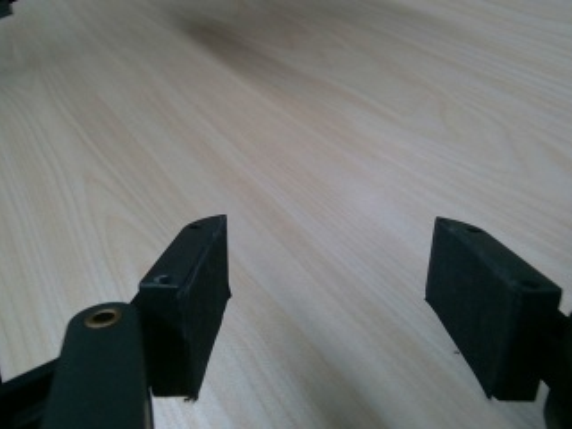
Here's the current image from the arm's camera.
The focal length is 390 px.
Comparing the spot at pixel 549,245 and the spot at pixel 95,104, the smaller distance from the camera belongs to the spot at pixel 549,245.
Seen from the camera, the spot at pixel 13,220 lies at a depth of 217 millimetres.
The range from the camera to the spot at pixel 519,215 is 166 millimetres.
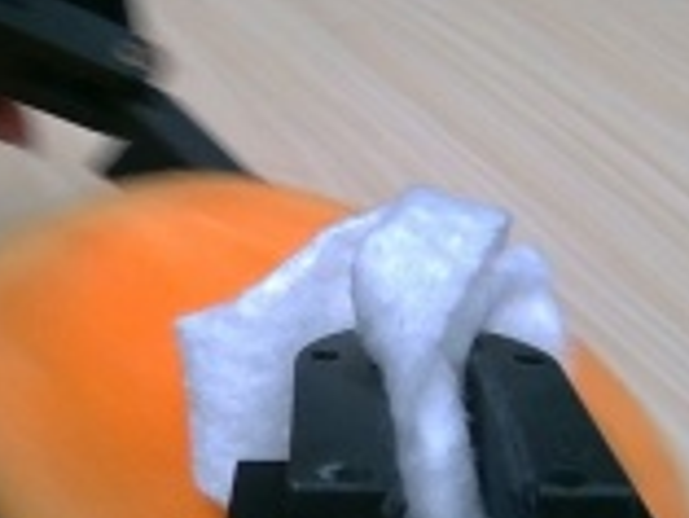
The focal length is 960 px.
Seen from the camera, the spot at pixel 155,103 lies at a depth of 177 millimetres.
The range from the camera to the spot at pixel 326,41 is 386 millimetres.
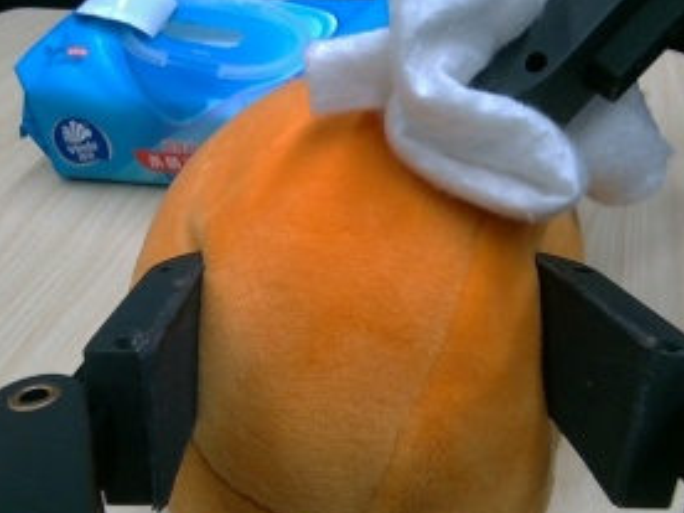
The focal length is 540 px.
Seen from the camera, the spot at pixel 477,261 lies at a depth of 78 millimetres.
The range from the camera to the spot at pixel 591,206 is 265 millimetres.
